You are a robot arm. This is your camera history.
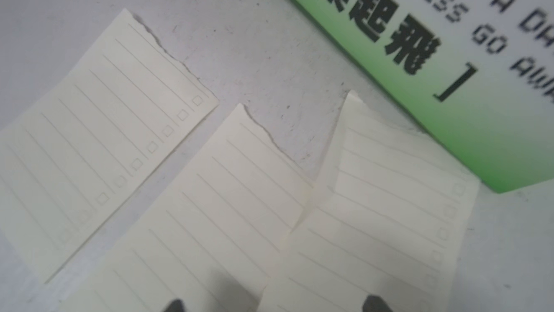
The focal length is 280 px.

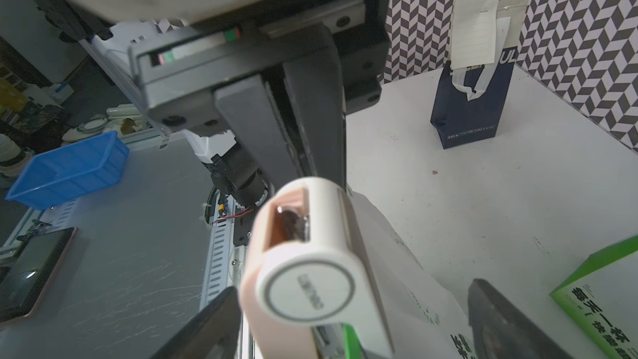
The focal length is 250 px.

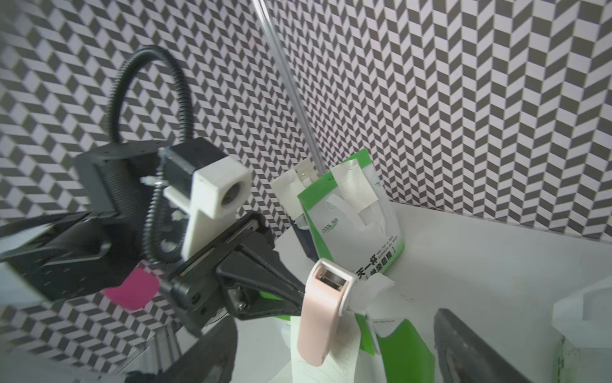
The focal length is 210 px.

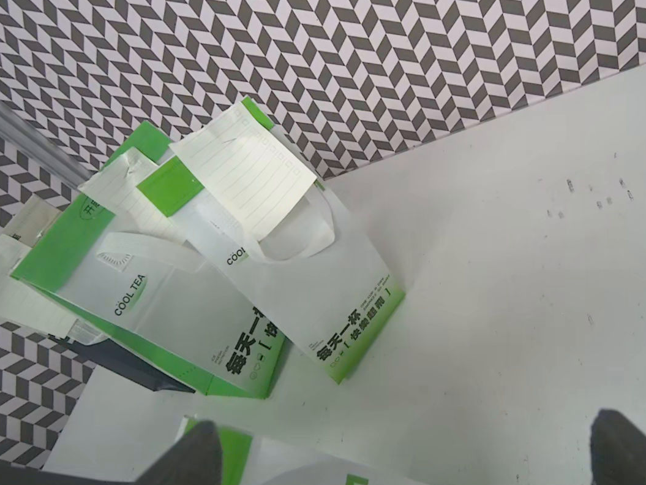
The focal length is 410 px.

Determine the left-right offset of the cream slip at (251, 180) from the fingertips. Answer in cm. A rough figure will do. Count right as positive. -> -11
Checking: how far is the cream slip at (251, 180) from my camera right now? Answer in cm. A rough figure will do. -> 35
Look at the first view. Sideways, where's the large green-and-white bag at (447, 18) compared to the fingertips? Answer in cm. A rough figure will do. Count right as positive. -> 6
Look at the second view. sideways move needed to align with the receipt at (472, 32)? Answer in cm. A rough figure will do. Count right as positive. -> 21
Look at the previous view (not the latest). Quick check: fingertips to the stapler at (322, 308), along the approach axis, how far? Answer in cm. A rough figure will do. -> 3
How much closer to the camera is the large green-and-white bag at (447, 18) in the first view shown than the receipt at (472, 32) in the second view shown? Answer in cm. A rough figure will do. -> 29
